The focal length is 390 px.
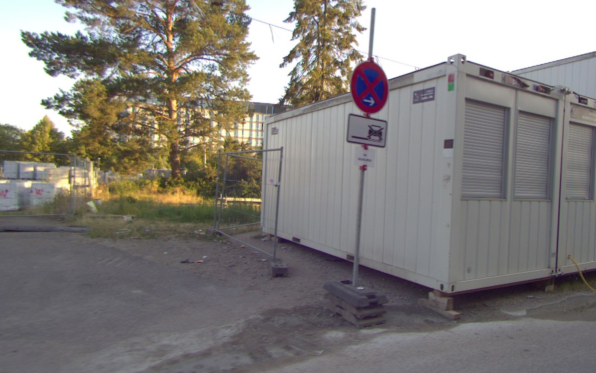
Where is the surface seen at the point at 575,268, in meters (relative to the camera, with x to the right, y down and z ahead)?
(4.63, 1.31, 6.11)

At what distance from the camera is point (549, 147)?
567 centimetres

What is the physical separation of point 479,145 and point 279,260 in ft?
13.3

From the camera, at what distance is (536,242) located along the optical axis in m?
5.45

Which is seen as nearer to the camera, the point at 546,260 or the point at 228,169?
the point at 546,260

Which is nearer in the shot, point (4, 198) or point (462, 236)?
point (462, 236)

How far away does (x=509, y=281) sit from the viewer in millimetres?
5203

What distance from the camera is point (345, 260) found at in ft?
17.6

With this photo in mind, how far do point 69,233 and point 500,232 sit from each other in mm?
8453

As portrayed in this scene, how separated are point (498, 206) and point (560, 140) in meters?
1.84

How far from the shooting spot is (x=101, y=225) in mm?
9584

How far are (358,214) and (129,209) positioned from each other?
39.4 feet

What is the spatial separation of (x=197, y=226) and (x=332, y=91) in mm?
7390

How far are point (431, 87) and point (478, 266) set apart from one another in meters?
2.33

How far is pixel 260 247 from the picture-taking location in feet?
27.0

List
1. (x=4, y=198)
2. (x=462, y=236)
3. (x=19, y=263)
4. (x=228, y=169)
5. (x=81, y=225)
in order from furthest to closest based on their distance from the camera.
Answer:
1. (x=228, y=169)
2. (x=4, y=198)
3. (x=81, y=225)
4. (x=19, y=263)
5. (x=462, y=236)

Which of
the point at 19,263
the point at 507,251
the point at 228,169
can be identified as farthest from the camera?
the point at 228,169

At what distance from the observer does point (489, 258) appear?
16.6 ft

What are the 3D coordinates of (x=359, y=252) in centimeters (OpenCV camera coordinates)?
(83, 84, 507)

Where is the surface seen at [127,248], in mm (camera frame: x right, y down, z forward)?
(-3233, 1137, 7588)

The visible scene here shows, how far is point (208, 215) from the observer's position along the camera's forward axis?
39.4ft

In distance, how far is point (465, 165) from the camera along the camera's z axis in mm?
4794
